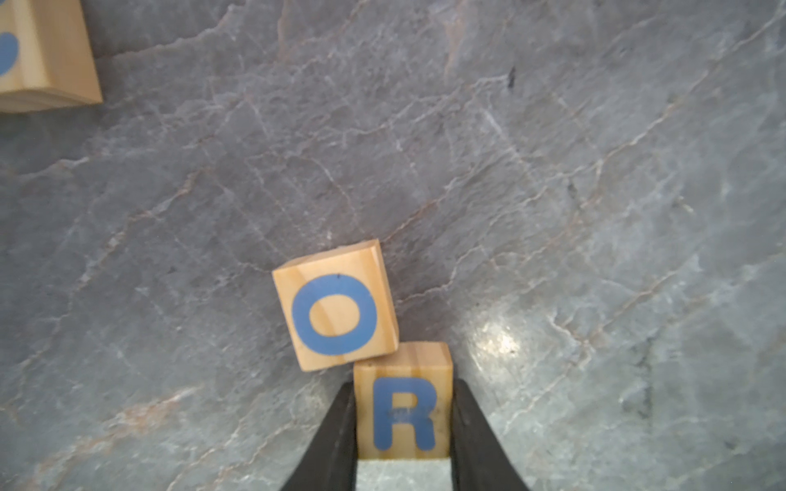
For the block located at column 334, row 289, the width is 3 centimetres.
